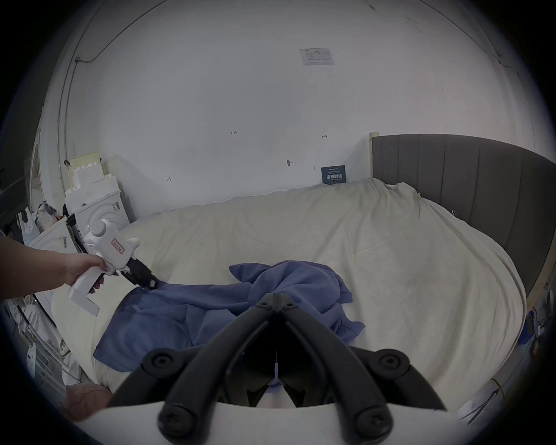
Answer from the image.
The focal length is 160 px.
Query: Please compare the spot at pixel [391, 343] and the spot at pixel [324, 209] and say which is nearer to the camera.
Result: spot at pixel [391, 343]
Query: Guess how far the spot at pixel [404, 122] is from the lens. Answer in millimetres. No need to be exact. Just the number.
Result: 891
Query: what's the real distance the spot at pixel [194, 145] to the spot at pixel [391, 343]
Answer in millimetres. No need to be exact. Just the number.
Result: 1400
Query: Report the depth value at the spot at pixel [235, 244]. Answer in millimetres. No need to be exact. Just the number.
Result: 503
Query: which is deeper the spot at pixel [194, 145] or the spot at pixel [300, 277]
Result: spot at pixel [194, 145]
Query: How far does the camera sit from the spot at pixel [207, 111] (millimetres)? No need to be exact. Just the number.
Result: 935
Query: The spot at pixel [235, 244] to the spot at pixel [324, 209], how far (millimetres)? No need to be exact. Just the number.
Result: 366
